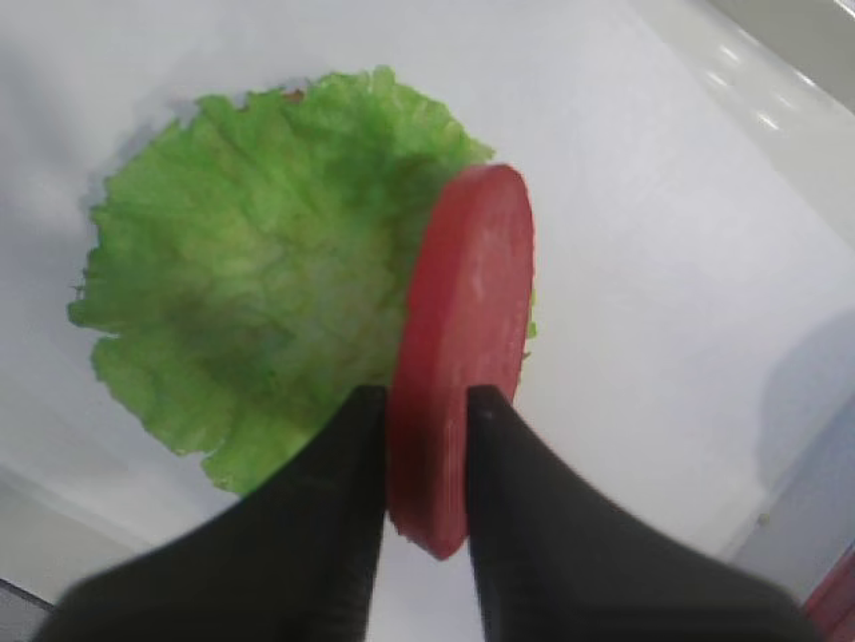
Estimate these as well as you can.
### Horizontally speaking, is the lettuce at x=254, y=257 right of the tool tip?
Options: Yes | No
No

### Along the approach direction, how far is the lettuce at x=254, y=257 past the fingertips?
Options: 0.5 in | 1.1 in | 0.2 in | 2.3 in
2.3 in

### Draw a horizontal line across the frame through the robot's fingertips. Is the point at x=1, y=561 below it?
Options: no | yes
yes

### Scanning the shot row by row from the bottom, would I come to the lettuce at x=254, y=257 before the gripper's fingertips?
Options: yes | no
no

